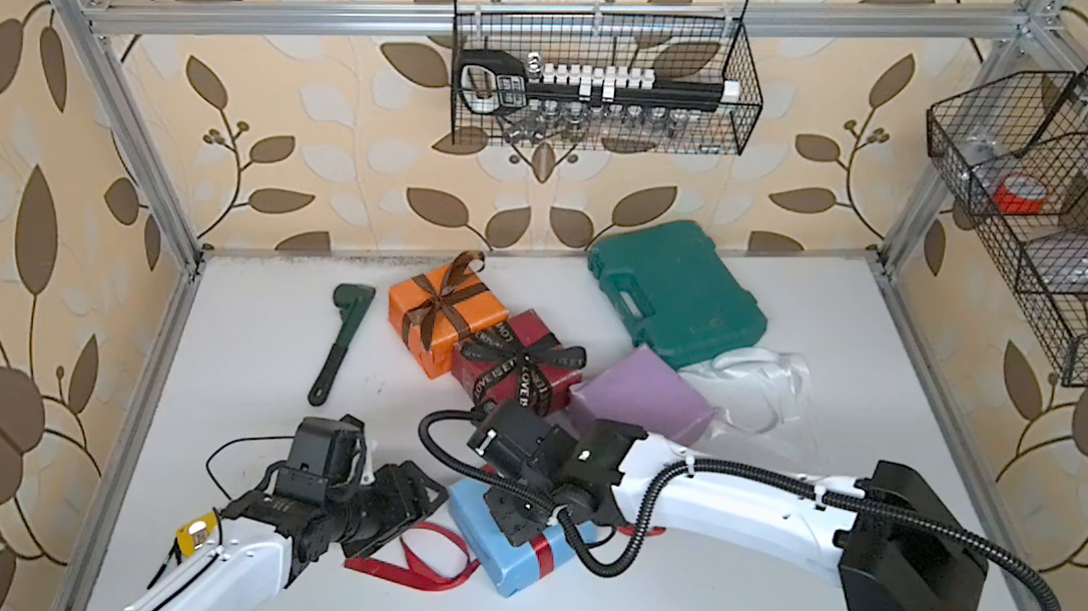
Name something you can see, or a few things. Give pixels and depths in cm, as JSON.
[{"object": "red object in basket", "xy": [1016, 194], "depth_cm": 81.8}, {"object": "black printed ribbon bow", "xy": [484, 347], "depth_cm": 99.9}, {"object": "orange gift box", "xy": [433, 308], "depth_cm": 103.4}, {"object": "socket set rail", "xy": [489, 81], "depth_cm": 85.9}, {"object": "green plastic tool case", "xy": [669, 285], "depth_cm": 112.8}, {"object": "brown ribbon bow", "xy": [458, 285], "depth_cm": 108.5}]
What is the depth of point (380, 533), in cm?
77.8
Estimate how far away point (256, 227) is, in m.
1.222
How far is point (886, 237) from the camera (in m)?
1.231
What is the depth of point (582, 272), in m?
1.205
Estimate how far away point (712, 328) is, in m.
1.066
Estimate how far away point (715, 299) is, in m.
1.106
